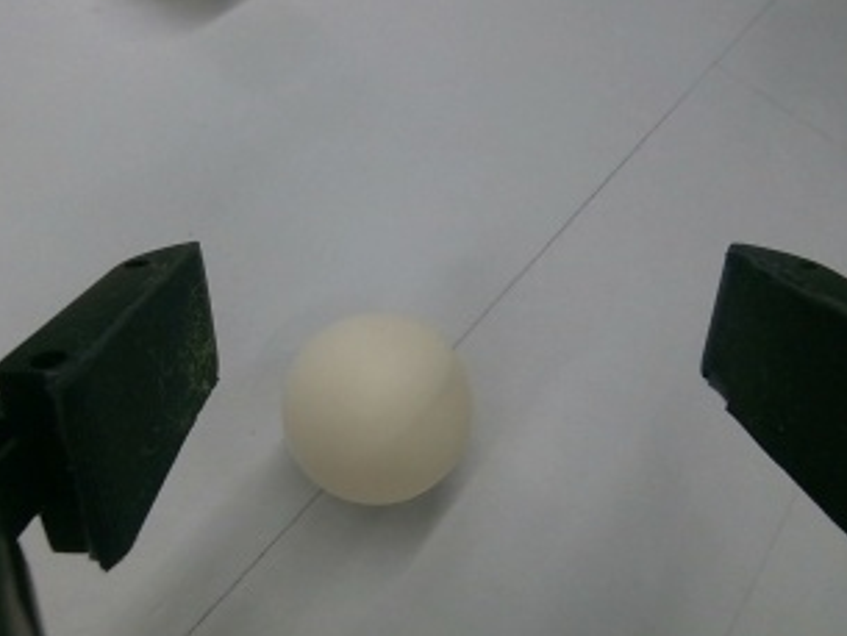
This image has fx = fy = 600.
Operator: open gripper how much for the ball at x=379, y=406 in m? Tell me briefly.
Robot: Around 0.037 m, I'd say.
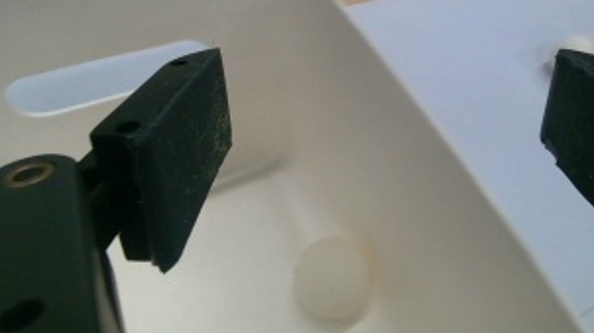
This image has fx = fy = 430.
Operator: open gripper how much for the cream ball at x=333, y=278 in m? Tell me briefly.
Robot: Around 0.044 m, I'd say.
